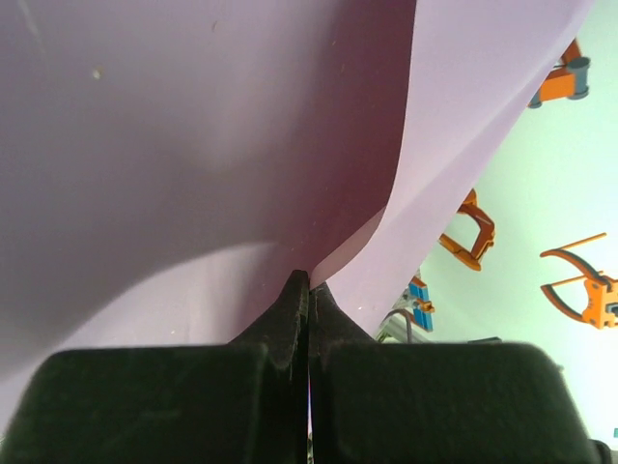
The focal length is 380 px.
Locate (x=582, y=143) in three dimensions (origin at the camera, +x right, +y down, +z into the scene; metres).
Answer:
(0.405, -0.130, 0.546)

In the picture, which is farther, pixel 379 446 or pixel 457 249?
pixel 457 249

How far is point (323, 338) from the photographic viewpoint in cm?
8.3

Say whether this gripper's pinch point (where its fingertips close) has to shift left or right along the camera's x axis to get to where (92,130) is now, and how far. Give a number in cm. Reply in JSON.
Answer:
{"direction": "left", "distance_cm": 5.5}

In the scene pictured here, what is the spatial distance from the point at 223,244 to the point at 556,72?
1.940ft

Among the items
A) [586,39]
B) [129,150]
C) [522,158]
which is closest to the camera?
[129,150]

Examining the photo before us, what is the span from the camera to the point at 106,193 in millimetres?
105

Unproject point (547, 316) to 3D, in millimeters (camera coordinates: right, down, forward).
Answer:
(448, 155, 692)

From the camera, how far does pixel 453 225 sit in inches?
28.98

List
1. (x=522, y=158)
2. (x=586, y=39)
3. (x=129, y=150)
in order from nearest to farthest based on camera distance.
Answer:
(x=129, y=150), (x=586, y=39), (x=522, y=158)

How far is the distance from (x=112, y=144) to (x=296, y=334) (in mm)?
69

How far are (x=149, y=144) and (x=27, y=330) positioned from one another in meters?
0.064

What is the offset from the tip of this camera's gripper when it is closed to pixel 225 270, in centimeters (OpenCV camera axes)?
(-3.3, -0.4, 0.2)

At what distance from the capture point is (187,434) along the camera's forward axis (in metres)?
0.029

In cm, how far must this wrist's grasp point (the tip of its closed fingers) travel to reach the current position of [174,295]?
5.1

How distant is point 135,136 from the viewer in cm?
10.3

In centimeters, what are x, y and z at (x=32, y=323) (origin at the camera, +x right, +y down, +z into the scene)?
(-7.9, 2.6, 10.8)

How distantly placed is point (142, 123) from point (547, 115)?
2.058ft

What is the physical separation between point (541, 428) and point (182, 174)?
0.112 meters

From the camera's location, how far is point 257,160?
13.7 centimetres

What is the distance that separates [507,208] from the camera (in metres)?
0.655

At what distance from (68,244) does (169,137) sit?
0.041 meters

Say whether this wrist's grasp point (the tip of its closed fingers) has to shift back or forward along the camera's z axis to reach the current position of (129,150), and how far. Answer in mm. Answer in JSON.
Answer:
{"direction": "back", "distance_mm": 46}

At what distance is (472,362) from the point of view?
0.032 m

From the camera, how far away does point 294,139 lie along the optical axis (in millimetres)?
143

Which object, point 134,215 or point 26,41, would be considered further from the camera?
point 134,215

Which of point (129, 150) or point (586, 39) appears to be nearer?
point (129, 150)
